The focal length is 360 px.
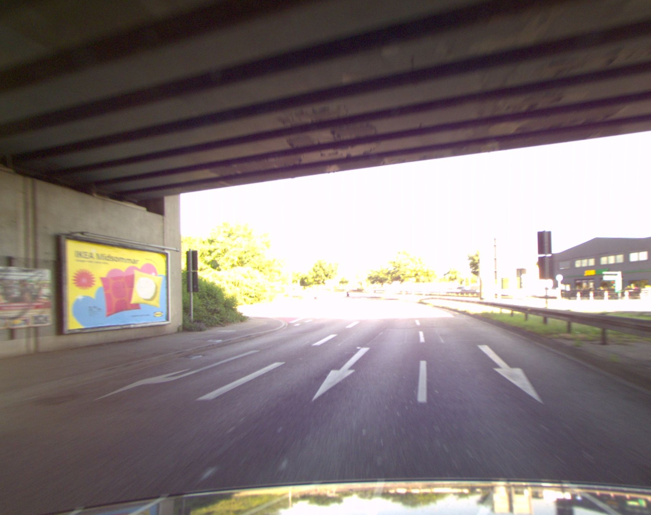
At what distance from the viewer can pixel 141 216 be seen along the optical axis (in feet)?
45.8

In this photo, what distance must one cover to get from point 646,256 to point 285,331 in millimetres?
44590

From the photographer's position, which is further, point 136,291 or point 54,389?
point 136,291

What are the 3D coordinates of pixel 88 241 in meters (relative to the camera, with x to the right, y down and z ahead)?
(-6.53, -0.35, 11.58)

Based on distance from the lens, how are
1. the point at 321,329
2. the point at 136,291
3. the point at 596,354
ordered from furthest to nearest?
the point at 321,329
the point at 136,291
the point at 596,354

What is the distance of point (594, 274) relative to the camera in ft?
146

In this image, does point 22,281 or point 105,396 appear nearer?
point 105,396

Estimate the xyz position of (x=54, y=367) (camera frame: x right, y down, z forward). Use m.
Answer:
(-6.06, 2.59, 9.12)

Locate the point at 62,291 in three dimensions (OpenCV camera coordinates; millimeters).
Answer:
(-6907, 1003, 10972)

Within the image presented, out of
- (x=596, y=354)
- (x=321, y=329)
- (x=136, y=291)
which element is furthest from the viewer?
(x=321, y=329)

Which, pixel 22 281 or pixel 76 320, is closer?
pixel 22 281

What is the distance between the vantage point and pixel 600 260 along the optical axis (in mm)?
43745

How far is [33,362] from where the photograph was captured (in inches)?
389

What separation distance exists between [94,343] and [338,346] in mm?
7252

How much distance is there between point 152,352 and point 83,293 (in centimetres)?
263

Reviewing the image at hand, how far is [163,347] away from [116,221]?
435 cm

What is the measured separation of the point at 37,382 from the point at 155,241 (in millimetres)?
7389

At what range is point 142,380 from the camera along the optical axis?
26.9 feet

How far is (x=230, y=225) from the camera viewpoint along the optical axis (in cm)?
6577

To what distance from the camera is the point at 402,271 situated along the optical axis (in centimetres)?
6534

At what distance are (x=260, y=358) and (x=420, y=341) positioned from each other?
5.11 meters

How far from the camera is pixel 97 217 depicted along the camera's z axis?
1241 cm

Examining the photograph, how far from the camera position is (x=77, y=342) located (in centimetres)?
1135
